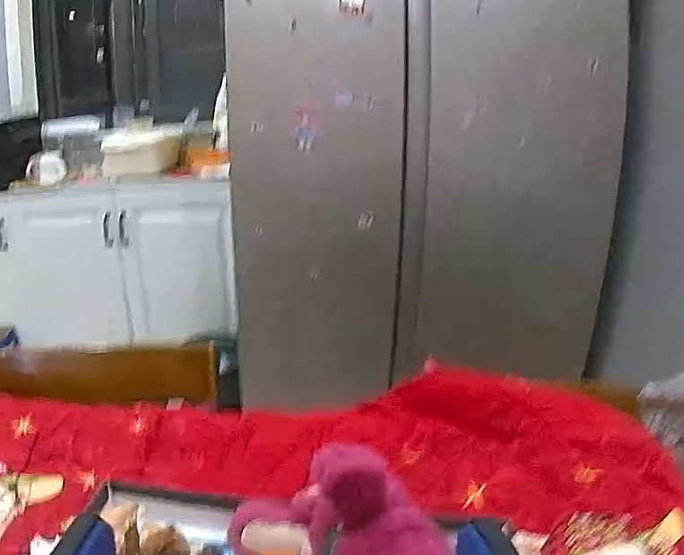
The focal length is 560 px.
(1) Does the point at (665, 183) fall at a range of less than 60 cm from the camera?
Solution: no
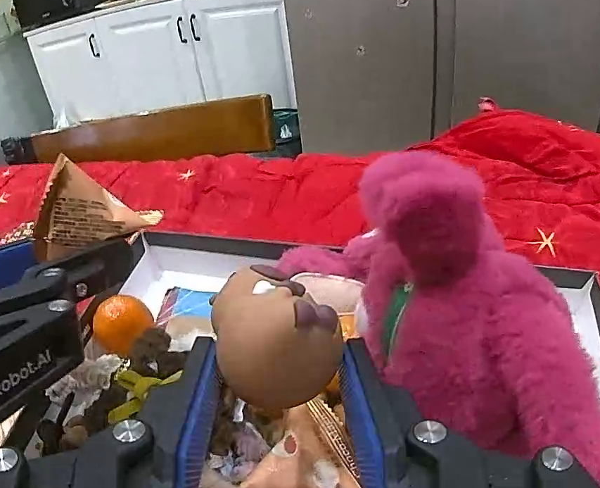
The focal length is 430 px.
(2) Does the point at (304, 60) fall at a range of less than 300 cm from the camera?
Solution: yes
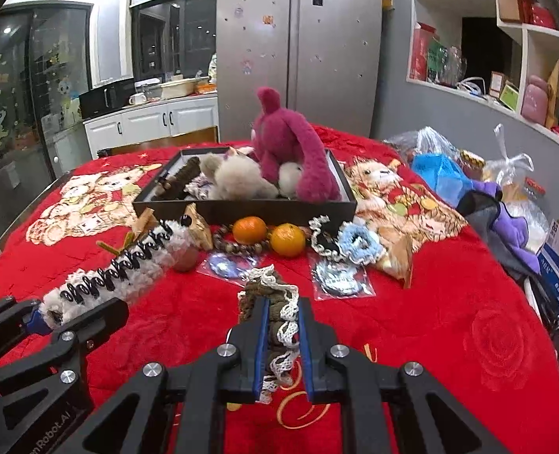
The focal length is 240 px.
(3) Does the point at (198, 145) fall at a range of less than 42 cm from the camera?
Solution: no
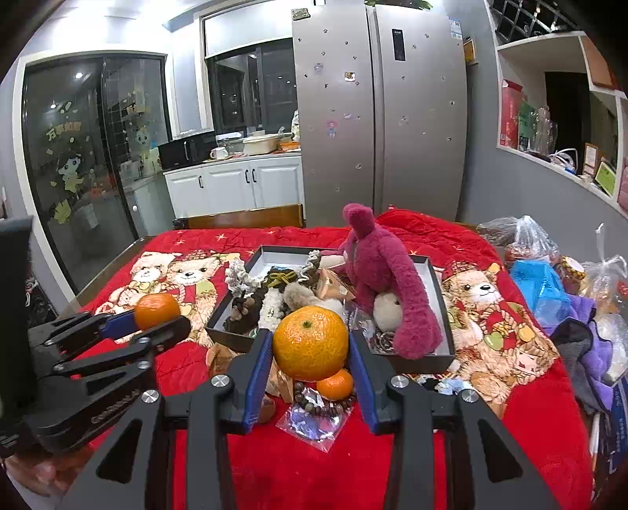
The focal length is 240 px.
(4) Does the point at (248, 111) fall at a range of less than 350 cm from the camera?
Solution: yes
